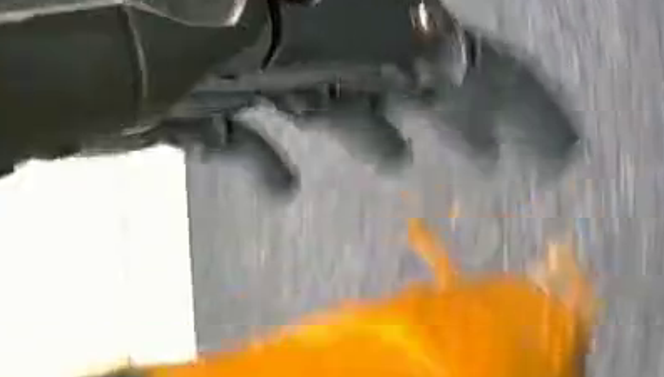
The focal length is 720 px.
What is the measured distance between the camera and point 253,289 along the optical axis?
1255mm

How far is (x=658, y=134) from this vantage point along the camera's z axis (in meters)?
0.63

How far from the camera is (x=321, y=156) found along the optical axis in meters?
1.10

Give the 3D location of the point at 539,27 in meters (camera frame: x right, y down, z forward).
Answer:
(0.217, -0.167, 0.760)

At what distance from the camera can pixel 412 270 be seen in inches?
35.87

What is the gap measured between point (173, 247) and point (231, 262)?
0.21 meters

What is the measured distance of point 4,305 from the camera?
4.310ft

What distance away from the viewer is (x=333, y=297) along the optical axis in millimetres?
1056

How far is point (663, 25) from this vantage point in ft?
2.10

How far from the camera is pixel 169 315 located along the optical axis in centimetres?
146.0

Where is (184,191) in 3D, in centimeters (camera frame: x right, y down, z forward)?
(-30.1, 1.0, 150.8)

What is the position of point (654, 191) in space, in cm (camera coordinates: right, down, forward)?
(29.2, 0.3, 63.2)

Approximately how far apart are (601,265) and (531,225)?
97 mm

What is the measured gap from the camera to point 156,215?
1478mm
